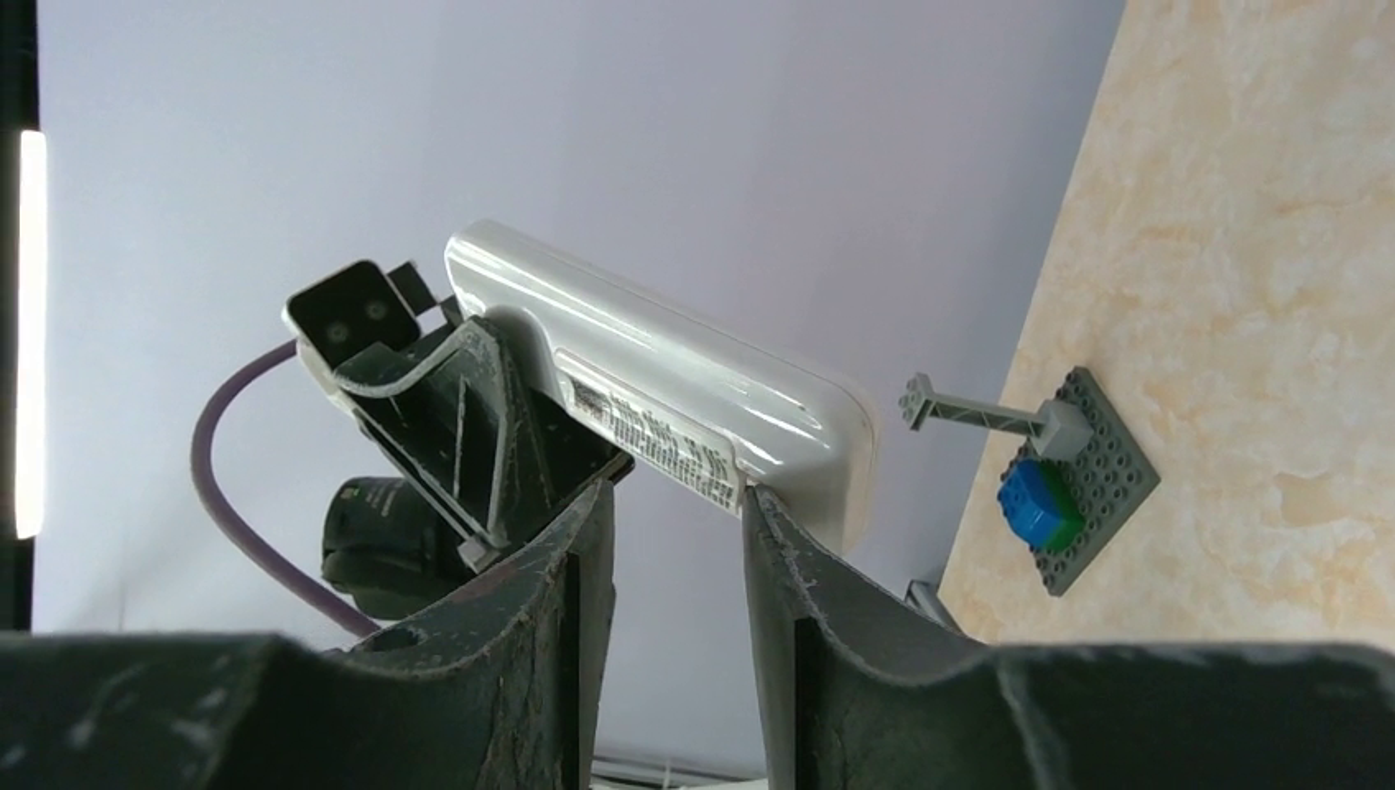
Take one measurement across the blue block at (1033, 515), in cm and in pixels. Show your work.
True span: about 5.8 cm
Opposite edges: (1011, 470), (1047, 542)
Apparent span = sqrt((1047 - 1011)^2 + (542 - 470)^2) = 80 px
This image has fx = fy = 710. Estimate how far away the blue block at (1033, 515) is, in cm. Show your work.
Distance from the camera = focal length * true span / apparent span = 710 * 5.8 / 80 = 51.5 cm
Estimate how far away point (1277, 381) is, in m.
0.39
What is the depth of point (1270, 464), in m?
0.38
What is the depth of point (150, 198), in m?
0.66
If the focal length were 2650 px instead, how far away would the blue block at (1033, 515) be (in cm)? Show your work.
Distance from the camera = focal length * true span / apparent span = 2650 * 5.8 / 80 = 192.1 cm
